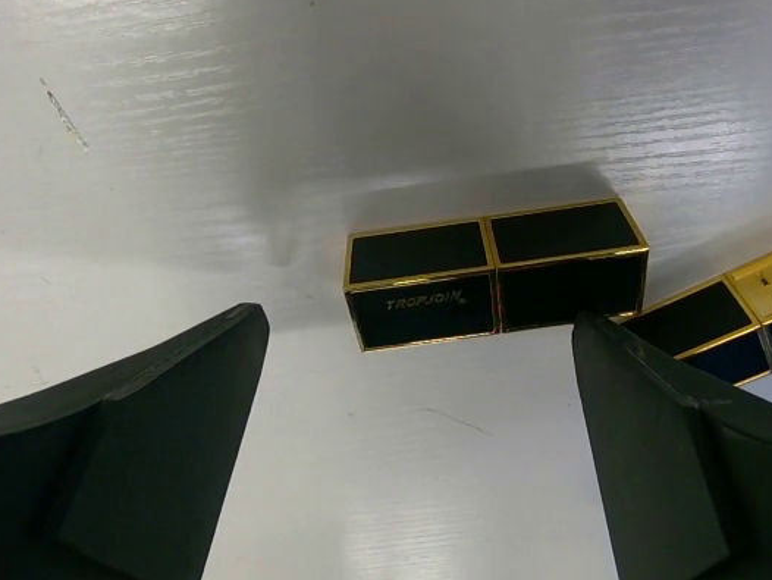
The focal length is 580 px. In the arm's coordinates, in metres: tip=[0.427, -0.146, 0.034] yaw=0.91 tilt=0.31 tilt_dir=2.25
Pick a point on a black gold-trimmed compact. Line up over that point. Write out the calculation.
Black gold-trimmed compact: at (417, 281)
Where the gripper would land: (415, 320)
Error right in the image ≈ 0.001 m
Error up in the image ≈ 0.016 m
Image right, in the arm's axes = (cos(yaw), sin(yaw)) = (cos(0.91), sin(0.91)) = (0.614, 0.790)
Image up, in the arm's axes = (-sin(yaw), cos(yaw)) = (-0.790, 0.614)
Move = error right × image right + error up × image up = 0.001 × (0.614, 0.790) + 0.016 × (-0.790, 0.614) = (-0.012, 0.011) m
New position = tip + move = (0.427, -0.146) + (-0.012, 0.011) = (0.415, -0.135) m
Length of the move = √((-0.012)² + 0.011²) = 0.016 m
Lined up before the move (within 0.02 m)? 0.016 < 0.02, so yes
